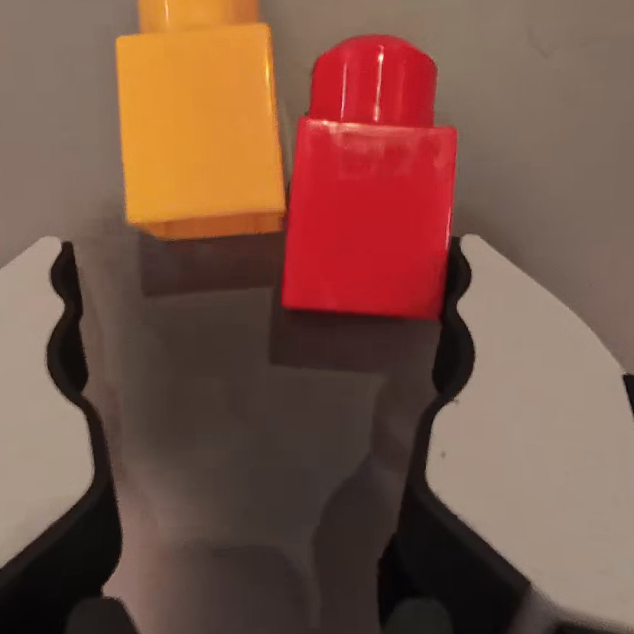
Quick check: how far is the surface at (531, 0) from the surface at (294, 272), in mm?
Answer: about 94 mm
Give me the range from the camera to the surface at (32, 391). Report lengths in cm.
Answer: about 8.2 cm
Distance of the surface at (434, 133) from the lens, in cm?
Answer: about 11.9 cm
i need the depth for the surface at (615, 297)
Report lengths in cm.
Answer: about 15.4 cm
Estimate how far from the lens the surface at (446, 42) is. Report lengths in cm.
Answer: about 15.0 cm
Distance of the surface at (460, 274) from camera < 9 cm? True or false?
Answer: false
